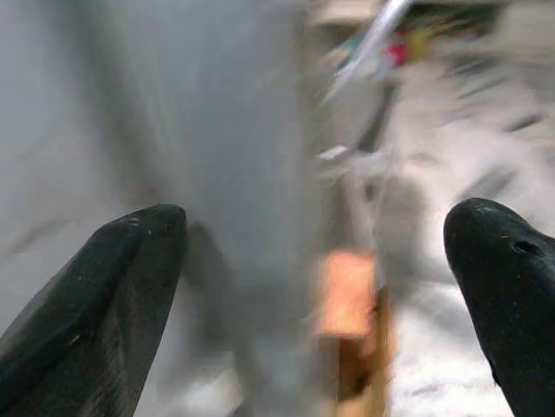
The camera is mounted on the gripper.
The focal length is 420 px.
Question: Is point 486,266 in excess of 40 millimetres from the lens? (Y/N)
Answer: Y

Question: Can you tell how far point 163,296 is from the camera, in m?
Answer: Around 0.088 metres.

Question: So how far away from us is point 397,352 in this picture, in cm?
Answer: Somewhere near 92.8 centimetres.

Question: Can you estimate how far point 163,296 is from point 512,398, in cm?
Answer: approx 7.1 centimetres

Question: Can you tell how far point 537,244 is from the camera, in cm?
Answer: The camera is 7.2 centimetres from point 537,244.

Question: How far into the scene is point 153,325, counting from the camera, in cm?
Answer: It's about 8.2 centimetres away.

